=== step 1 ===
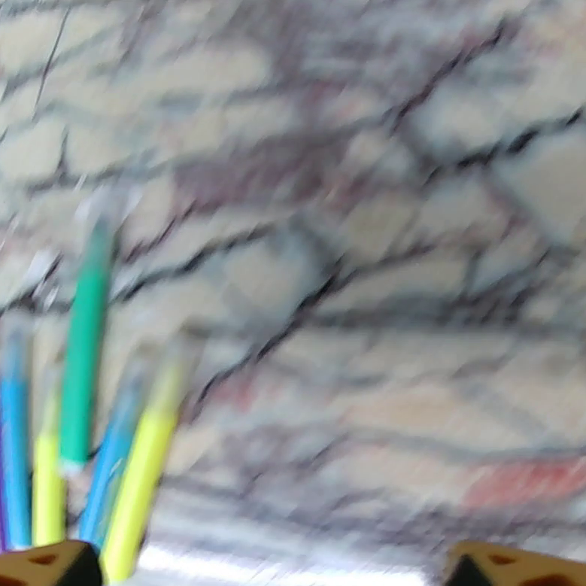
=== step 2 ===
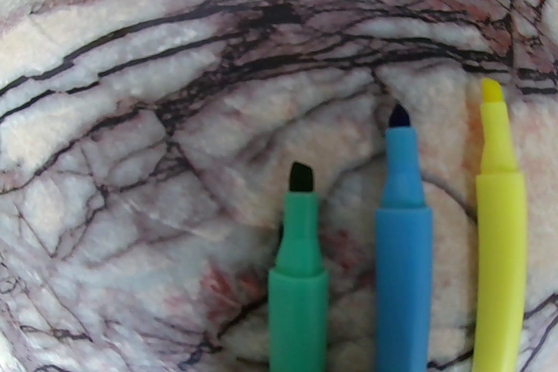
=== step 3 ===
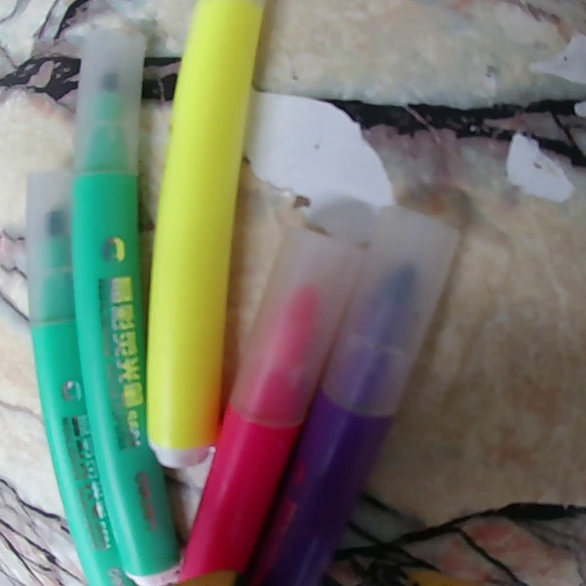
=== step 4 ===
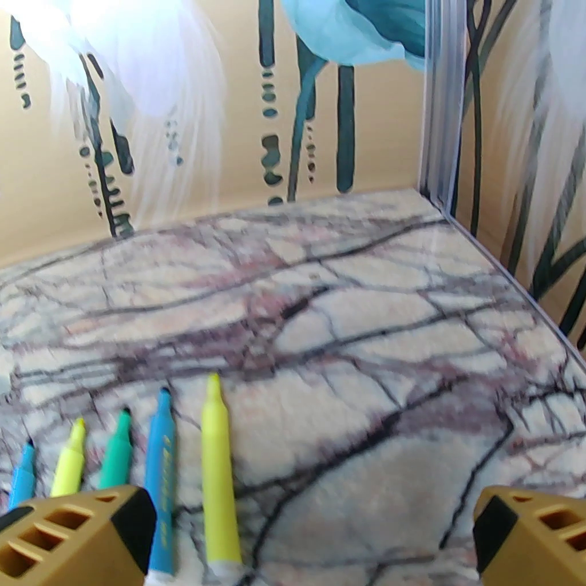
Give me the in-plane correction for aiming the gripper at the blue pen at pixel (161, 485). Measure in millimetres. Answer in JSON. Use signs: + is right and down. {"right_mm": -79, "down_mm": 74}
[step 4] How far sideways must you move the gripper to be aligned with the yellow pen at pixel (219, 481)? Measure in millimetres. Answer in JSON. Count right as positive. {"right_mm": -49}
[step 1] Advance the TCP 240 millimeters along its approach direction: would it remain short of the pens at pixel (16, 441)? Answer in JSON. {"estimate": false}
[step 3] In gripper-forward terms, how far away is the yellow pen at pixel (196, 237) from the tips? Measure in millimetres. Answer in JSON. {"estimate_mm": 25}
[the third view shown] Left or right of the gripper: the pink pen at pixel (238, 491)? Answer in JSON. {"estimate": "left"}
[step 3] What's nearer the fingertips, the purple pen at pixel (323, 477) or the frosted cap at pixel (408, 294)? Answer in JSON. {"estimate": "purple pen"}
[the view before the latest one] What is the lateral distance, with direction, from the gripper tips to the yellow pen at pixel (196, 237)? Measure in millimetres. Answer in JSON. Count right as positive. {"right_mm": -27}
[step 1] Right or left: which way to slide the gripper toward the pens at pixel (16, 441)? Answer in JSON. {"estimate": "left"}
